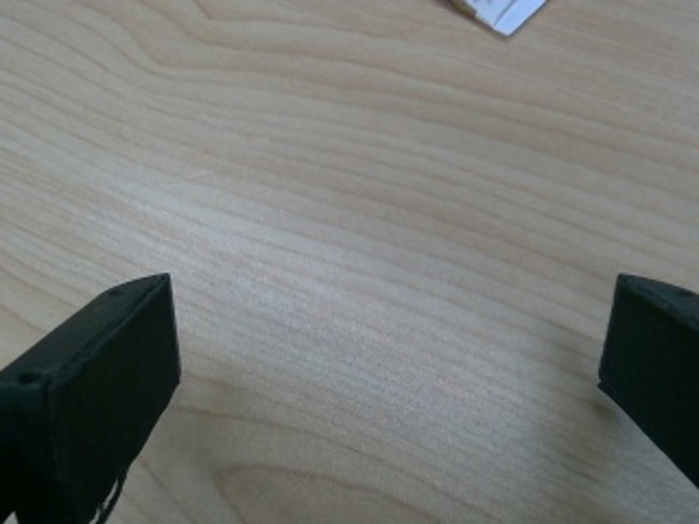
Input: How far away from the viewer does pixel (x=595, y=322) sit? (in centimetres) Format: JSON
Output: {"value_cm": 11.2}
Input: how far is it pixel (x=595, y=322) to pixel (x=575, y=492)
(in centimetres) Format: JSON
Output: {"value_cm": 3.8}
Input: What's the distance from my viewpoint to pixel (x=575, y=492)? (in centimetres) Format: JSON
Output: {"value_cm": 9.8}
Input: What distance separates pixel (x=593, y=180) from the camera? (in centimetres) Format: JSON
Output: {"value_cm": 12.7}
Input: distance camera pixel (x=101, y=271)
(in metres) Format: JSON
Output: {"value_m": 0.123}
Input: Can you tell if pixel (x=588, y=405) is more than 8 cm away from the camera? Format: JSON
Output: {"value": true}
